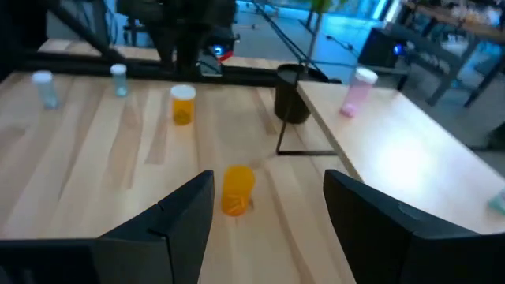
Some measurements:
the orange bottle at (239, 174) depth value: 14 inches
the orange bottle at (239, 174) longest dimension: 3 inches
